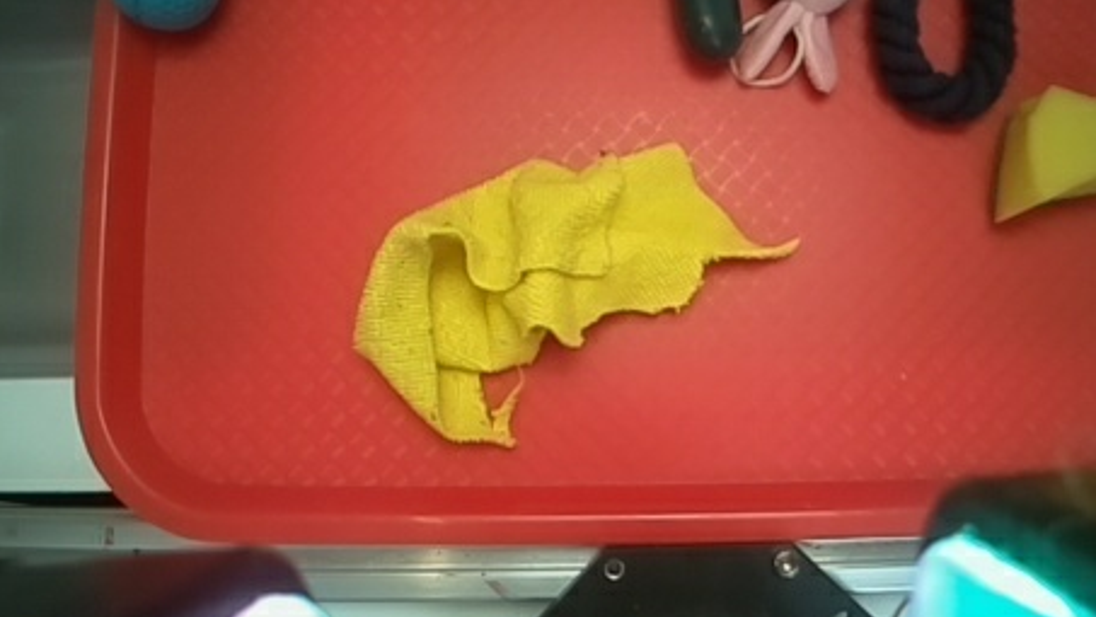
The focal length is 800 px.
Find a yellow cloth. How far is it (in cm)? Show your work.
Pixel: (526, 289)
Edges: (388, 379), (692, 171)
Size in pixels = √((692 - 388)² + (379 - 171)²) = 368 px
Physical size ≈ 12.0 cm
Distance from the camera = focal length × physical size / size in pixels = 800 × 12.0 / 368 = 26.1 cm
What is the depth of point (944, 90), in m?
0.278
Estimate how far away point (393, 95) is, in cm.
27.9
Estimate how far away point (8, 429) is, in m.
0.268
